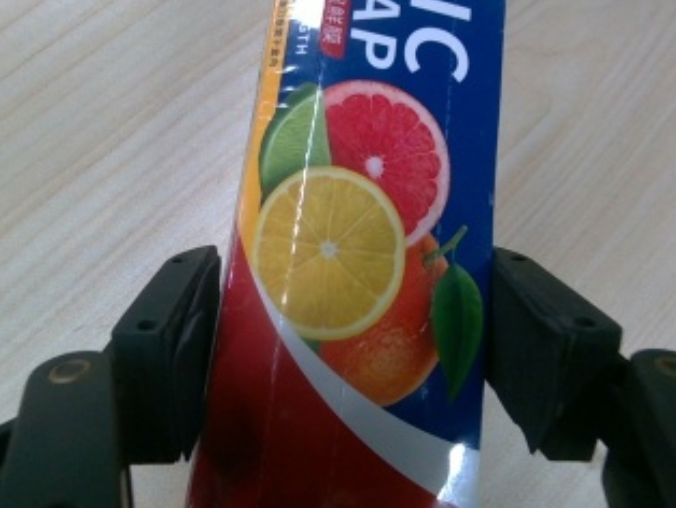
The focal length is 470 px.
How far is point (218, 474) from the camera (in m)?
0.076
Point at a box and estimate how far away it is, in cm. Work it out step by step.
Location: (345, 386)
Edge pixels: (234, 242), (490, 258)
Apparent size = √((490 - 234)² + (258 - 242)²) = 256 px
Actual size ≈ 4.6 cm
Depth = focal length × actual size / apparent size = 470 × 4.6 / 256 = 8.4 cm
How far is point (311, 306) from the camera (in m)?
0.080
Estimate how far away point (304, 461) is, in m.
0.075
